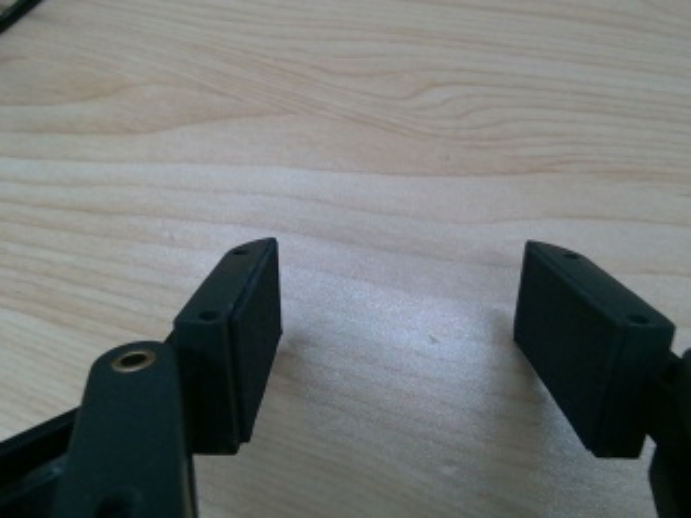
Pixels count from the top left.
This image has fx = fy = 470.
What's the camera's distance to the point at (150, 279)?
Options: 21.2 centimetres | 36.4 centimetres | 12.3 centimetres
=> 12.3 centimetres
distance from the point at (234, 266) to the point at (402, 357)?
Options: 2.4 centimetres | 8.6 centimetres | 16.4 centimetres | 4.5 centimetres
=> 4.5 centimetres
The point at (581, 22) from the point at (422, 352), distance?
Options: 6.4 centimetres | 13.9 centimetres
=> 13.9 centimetres
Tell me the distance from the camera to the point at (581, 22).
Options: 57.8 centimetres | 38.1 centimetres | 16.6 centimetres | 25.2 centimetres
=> 16.6 centimetres
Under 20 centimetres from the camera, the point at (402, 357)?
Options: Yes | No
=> Yes
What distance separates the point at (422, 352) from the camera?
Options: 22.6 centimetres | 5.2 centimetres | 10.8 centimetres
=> 10.8 centimetres
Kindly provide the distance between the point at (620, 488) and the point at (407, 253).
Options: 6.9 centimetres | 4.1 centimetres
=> 6.9 centimetres
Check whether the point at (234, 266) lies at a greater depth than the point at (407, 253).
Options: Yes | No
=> No
